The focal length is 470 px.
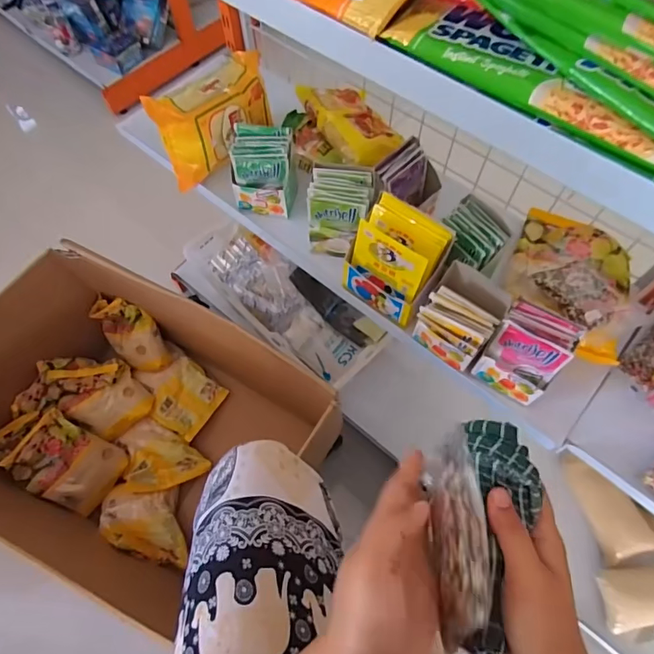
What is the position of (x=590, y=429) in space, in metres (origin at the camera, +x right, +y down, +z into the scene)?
(0.328, 0.127, 0.581)

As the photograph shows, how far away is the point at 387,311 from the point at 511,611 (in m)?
0.395

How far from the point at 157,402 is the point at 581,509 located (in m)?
0.893

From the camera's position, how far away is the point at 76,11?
154.5 cm

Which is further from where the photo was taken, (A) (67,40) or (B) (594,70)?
(A) (67,40)

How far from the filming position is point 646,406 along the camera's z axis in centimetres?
57.0

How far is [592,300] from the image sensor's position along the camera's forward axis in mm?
575

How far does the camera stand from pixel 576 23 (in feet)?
0.946

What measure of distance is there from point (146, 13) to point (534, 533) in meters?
1.821

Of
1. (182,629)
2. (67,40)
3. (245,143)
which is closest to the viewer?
(182,629)

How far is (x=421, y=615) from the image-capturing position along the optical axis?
283 millimetres

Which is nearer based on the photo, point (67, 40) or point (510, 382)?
point (510, 382)

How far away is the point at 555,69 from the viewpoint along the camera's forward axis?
312 millimetres

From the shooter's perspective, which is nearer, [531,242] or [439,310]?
[439,310]

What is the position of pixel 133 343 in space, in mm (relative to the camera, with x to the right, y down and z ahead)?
(-404, 34, 976)

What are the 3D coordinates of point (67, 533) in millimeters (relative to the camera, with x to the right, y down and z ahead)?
(-546, 434, 983)

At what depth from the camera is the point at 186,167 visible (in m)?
0.744

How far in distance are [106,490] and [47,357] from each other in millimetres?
297

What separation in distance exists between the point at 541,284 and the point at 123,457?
0.869 m

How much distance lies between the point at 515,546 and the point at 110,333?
93.7cm

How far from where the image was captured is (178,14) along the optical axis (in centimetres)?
157.6

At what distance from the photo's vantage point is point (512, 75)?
31.2 cm

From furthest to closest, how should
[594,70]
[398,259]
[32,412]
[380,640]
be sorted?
[32,412] > [398,259] > [594,70] > [380,640]
